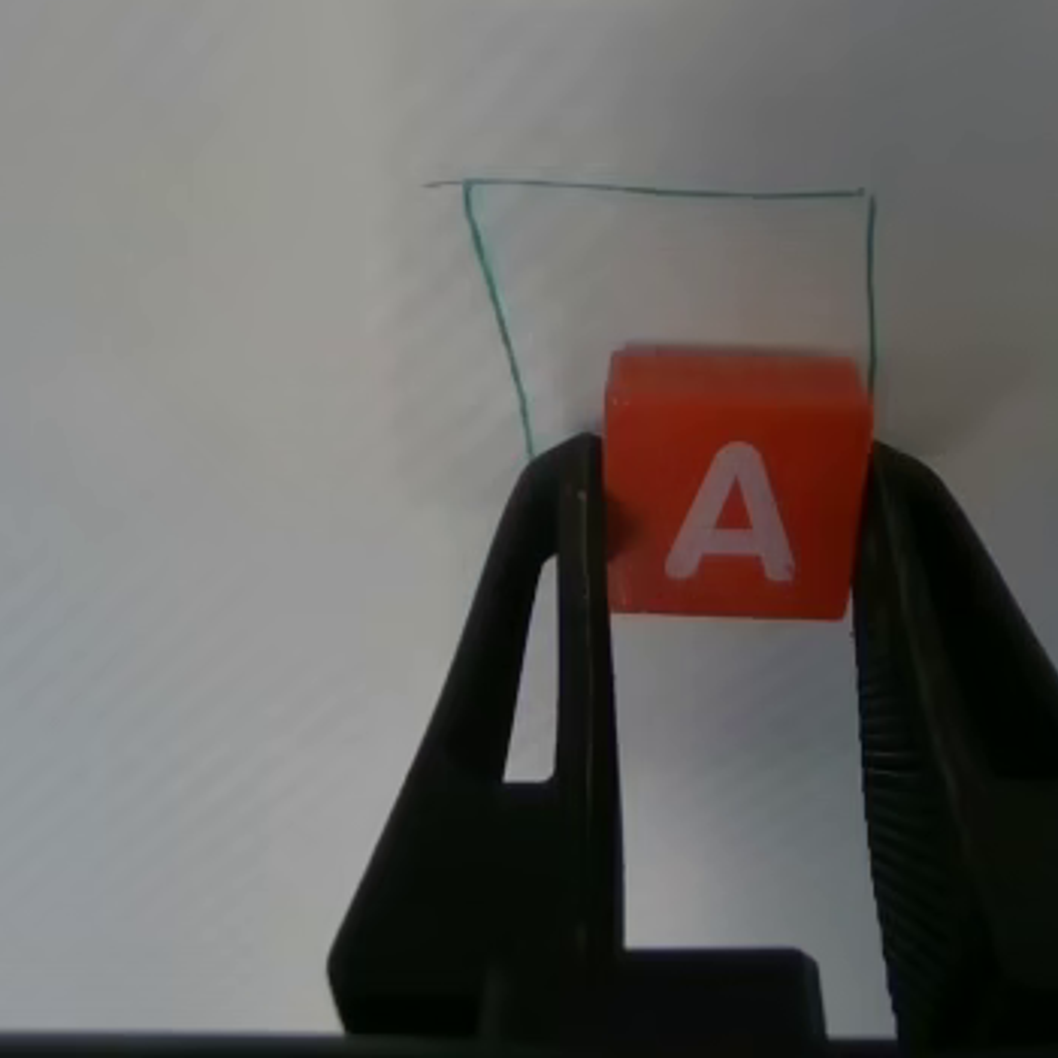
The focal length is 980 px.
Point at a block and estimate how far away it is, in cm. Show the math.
Location: (733, 424)
Endpoints: (732, 616), (740, 353)
Apparent size = √((740 - 732)² + (616 - 353)²) = 263 px
Actual size ≈ 3.1 cm
Depth = focal length · actual size / apparent size = 980 · 3.1 / 263 = 11.6 cm
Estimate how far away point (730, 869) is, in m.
0.160
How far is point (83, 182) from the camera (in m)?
0.119
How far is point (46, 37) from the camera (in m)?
0.112
